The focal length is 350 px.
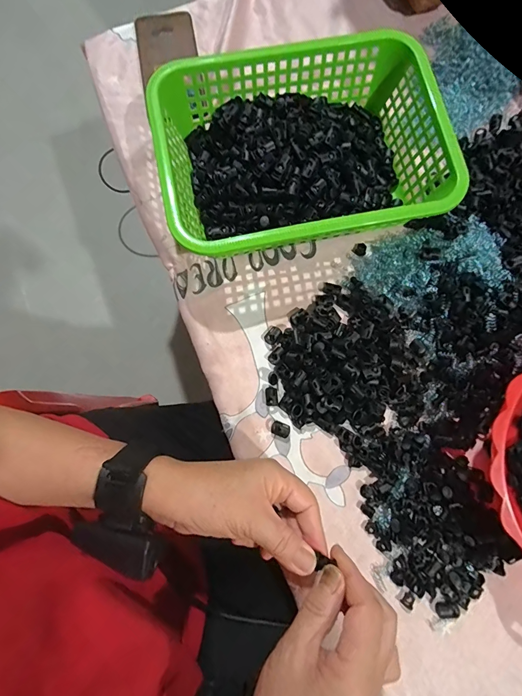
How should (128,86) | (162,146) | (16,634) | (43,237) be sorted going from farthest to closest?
(43,237)
(128,86)
(162,146)
(16,634)

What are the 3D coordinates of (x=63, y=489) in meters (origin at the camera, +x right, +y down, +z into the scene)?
(-0.152, 0.109, 0.270)

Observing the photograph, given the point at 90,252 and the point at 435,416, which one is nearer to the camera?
the point at 435,416

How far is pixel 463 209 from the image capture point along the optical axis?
409 millimetres

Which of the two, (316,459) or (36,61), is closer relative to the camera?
(316,459)

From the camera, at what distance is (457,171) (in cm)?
34.5

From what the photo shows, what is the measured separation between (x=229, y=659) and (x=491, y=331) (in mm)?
422

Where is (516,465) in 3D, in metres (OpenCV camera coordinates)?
(0.246, 0.112, 0.336)

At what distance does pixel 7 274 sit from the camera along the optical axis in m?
0.93

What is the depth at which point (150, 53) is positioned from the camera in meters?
0.46

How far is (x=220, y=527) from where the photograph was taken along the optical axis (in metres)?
0.25

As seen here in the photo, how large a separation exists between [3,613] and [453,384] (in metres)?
0.41

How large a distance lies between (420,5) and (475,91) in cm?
14.9

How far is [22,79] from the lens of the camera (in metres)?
0.99

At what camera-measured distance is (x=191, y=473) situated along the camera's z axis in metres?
0.27

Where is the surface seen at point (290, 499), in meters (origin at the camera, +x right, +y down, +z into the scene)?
(0.024, 0.120, 0.278)

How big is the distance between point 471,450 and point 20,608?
0.41 meters

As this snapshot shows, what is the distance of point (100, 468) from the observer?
10.50 inches

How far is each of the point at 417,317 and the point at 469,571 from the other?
0.26 m

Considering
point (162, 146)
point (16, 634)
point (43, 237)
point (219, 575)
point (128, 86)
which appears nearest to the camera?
point (16, 634)

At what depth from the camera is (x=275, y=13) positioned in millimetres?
481

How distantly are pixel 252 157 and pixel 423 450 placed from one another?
1.182 ft
